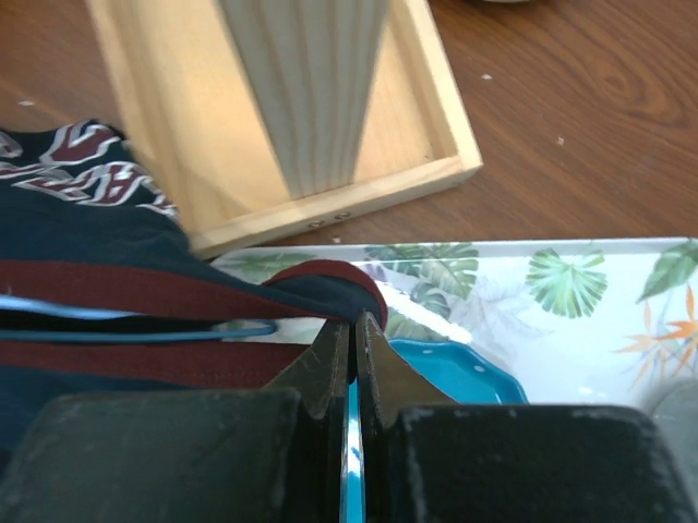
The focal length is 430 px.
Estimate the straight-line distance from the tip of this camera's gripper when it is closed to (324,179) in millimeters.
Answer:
147

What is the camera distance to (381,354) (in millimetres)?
101

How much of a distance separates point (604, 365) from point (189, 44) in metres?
0.437

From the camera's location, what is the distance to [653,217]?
373mm

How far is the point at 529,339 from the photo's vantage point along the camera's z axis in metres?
0.352

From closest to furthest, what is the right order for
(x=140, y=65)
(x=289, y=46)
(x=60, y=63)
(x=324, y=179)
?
(x=289, y=46) < (x=324, y=179) < (x=140, y=65) < (x=60, y=63)

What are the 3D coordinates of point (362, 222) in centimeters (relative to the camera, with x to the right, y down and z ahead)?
(0.4, -3.8, 35.4)

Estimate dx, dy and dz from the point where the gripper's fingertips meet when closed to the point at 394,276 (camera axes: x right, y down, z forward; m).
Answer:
(0.031, -0.012, 0.199)

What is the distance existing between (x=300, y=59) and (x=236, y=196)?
22.6 centimetres

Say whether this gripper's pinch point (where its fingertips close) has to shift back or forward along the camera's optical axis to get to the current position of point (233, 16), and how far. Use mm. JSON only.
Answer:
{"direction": "back", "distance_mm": 41}

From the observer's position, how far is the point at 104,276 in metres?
0.176

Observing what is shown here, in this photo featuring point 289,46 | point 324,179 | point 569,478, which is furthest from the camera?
point 324,179

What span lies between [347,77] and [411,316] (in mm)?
225

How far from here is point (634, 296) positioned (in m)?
0.362

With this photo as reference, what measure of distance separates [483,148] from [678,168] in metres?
0.180

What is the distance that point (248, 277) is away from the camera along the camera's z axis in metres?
0.342

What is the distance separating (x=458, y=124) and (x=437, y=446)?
31.3 cm

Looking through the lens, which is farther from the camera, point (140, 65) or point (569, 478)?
point (140, 65)

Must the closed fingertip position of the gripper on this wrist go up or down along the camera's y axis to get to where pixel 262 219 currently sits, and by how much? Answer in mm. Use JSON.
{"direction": "up", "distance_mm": 52}

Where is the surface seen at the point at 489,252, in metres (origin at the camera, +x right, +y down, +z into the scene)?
(0.108, -0.013, 0.354)

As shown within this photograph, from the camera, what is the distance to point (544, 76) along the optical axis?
37.6 cm

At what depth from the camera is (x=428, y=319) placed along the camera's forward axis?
0.347 metres

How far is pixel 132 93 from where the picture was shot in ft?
0.982

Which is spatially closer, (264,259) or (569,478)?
(569,478)

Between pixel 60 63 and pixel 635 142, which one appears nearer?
pixel 60 63

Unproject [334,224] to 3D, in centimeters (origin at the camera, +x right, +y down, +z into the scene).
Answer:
(-1.9, -3.5, 35.1)

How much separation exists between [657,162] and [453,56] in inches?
8.06
